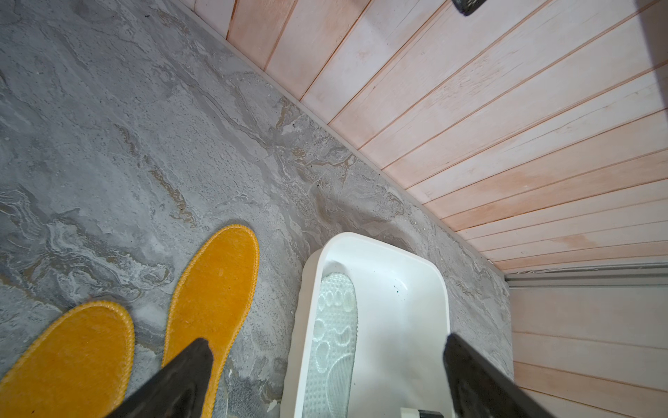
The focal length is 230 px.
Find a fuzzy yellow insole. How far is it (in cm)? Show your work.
Position in the image: (212, 298)
Edge pixels: (171, 303), (240, 328)
Apparent size = √((240 - 171)² + (328 - 303)²) = 73 px
Actual size ≈ 7.4 cm
Distance = focal length × actual size / apparent size = 230 × 7.4 / 73 = 23.3 cm
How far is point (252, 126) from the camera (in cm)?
33.0
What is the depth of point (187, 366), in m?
0.077
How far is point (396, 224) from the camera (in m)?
0.446
